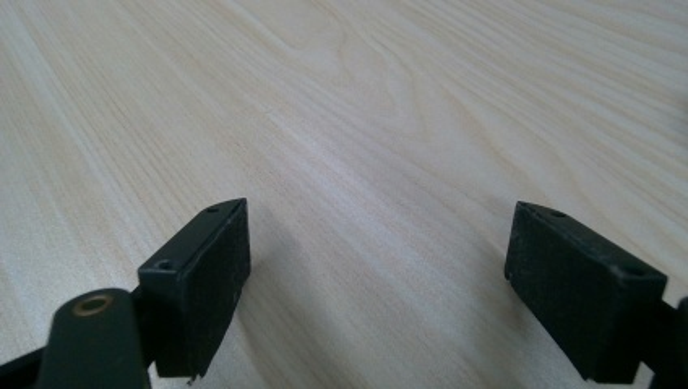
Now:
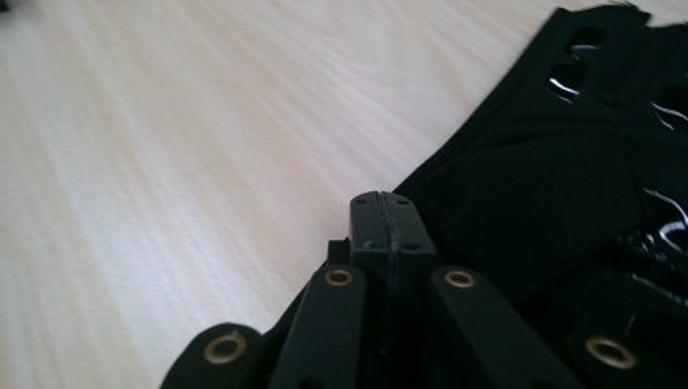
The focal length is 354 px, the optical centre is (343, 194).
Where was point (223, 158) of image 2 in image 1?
hidden
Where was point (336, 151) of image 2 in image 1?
[366, 213]
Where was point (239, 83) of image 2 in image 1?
[243, 138]
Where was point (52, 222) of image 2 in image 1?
out of view
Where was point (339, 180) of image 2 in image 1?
[374, 248]
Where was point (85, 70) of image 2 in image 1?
[50, 123]
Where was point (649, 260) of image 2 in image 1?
out of view
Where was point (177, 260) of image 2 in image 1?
hidden
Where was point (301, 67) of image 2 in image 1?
[313, 120]
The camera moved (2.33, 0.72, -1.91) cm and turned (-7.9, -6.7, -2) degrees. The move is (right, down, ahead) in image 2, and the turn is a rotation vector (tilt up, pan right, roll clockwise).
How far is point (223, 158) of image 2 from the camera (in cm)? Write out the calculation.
Match in image 1: hidden, so can't triangulate
Estimated depth ≈ 13.5 cm
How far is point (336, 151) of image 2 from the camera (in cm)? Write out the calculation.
Match in image 1: (366, 213)
Lens distortion: small
Without the rotation = (366, 213) rotated by (7.9, 6.7, 2) degrees = (408, 166)
Shift in x = 408 − 336 = 72 px
Pixels from centre = 408 − 343 = 65 px
Depth = (focal length × move right − pixels from centre × move ahead) ÷ shift = (354 × 2.33 − 65 × (-1.91)) ÷ 72 = (824.82 − (-124.15)) ÷ 72 = 948.97 ÷ 72 = 13.2 cm
